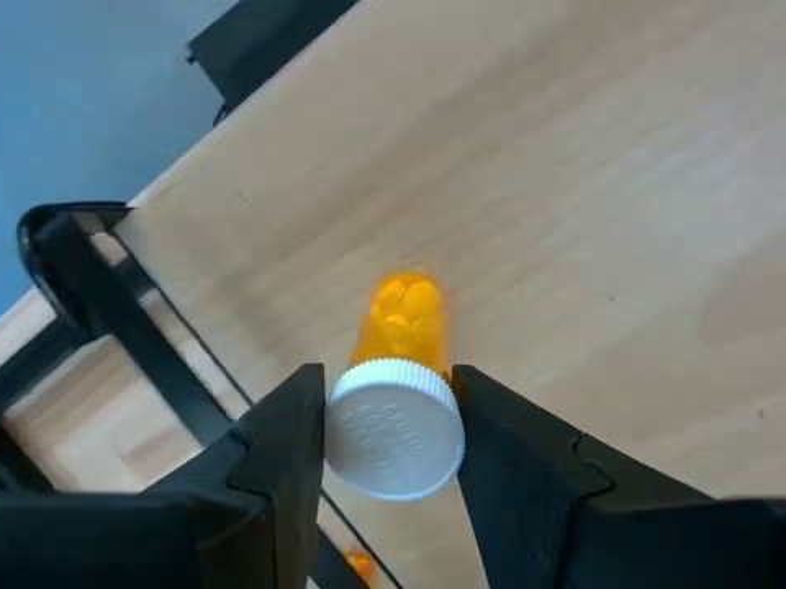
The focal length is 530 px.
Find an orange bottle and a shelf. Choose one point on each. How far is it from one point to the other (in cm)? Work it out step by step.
Orange bottle: pixel (397, 368), depth ≈ 9.2 cm
Shelf: pixel (639, 180), depth ≈ 14.3 cm
Difference in the image plane ≈ 8.3 cm
Depth difference = 14.3 − 9.2 = 5.1 cm
Straight-line distance = √(difference in the image plane² + depth difference²) = √(8.3² + 5.1²) = 9.7 cm
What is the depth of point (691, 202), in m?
0.14
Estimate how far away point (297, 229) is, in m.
0.16
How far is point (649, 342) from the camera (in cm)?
15.0
